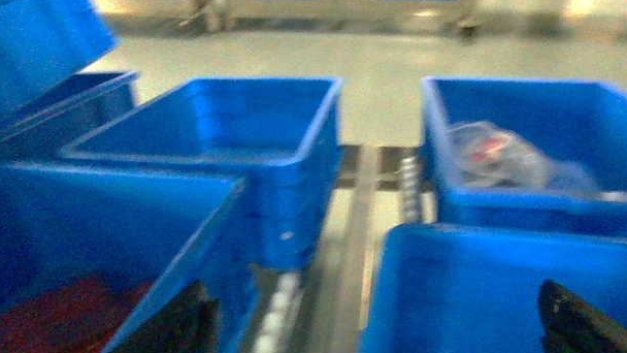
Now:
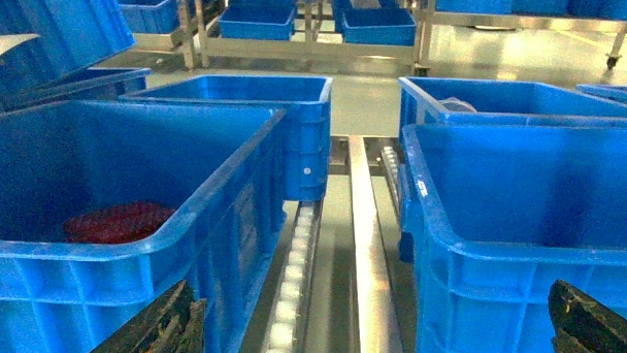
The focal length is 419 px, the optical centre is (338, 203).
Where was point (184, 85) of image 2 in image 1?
[164, 100]
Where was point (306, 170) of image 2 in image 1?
[286, 236]
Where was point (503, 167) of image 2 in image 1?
[530, 283]
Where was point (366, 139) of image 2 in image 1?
[384, 149]
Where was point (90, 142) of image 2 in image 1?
[32, 207]
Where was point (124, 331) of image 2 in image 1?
on the gripper
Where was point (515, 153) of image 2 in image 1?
[547, 267]
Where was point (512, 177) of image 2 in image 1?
hidden
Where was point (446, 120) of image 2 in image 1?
[457, 198]
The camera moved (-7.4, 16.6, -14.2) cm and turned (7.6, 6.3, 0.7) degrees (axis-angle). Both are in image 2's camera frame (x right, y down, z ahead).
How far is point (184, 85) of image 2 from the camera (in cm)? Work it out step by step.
Same point in image 1: (164, 100)
Lens distortion: small
Corrected for the turn = (164, 100) rotated by (-7.6, -6.3, -0.7) degrees = (111, 156)
Parallax in x = 111 - 184 = -73 px
Pixels from centre = 111 - 338 = -227 px
Depth = (focal length * move right - pixels from centre * move ahead) / parallax = (419 * (-7.4) - (-227) * (-14.2)) / (-73) = (-3100.6 - 3223.4) / (-73) = -6324 / (-73) = 86.6 cm
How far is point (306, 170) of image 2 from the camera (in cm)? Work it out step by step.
Same point in image 1: (286, 236)
Lens distortion: small
Corrected for the turn = (286, 236) rotated by (-7.6, -6.3, -0.7) degrees = (238, 295)
Parallax in y = 295 - 170 = 125 px
Pixels from centre = 295 - 203 = 92 px
Depth = (focal length * move down - pixels from centre * move ahead) / parallax = (419 * 16.6 - 92 * (-14.2)) / 125 = (6955.4 - (-1306.4)) / 125 = 8261.8 / 125 = 66.1 cm
